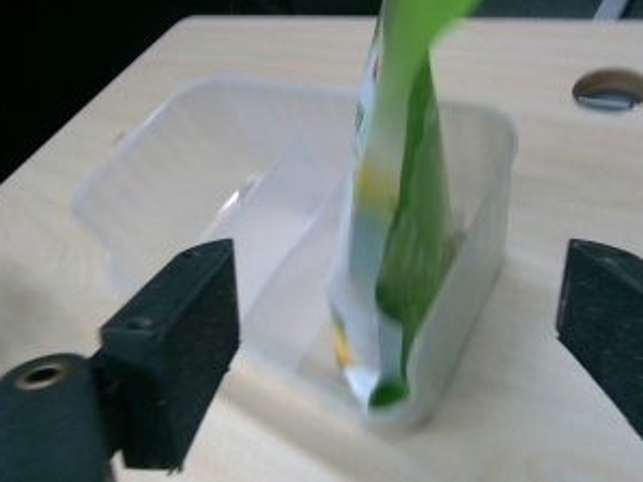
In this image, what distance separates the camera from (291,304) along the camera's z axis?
255mm

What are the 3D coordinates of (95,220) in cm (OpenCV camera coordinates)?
(-14.0, -1.3, 30.2)

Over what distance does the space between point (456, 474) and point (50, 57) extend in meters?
1.229

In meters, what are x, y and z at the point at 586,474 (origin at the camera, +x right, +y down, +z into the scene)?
(0.115, 0.102, 0.194)

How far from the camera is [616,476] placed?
189 mm

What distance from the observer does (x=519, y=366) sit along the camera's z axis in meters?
0.230

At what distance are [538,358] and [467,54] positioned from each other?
27.9cm

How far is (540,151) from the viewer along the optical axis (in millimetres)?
308

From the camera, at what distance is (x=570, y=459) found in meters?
0.199

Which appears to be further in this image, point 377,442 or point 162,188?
point 162,188

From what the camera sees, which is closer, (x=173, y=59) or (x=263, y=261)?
(x=263, y=261)

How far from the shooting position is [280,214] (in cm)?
31.8

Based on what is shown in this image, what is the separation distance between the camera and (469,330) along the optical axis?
246 millimetres

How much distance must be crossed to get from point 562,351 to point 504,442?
54mm

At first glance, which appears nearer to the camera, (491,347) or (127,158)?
(491,347)

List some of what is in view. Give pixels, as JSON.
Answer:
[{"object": "clear plastic tub", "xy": [170, 143]}, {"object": "green pouch", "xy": [392, 229]}]

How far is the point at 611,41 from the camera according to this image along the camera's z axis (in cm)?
34.6

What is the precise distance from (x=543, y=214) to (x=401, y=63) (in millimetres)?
220
